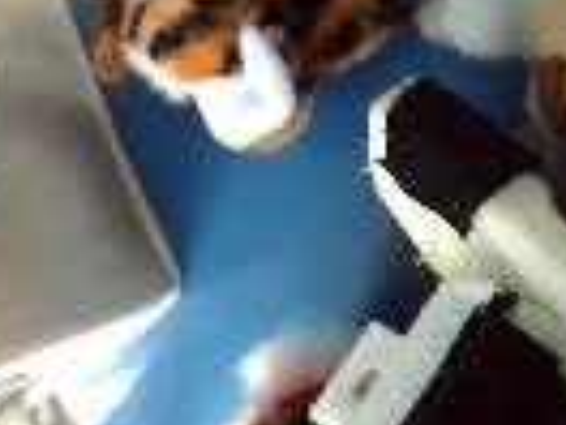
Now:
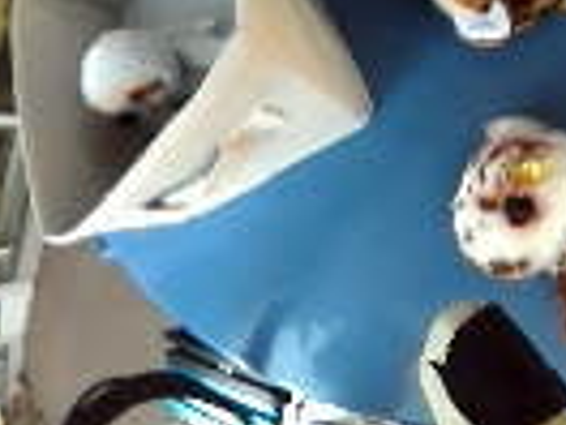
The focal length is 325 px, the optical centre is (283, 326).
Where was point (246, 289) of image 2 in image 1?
out of view
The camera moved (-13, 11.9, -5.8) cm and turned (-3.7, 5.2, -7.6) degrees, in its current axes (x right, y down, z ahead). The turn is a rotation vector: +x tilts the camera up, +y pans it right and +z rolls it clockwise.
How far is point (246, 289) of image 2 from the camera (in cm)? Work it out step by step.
Same point in image 1: out of view, so can't triangulate
Depth by eye: about 33.0 cm
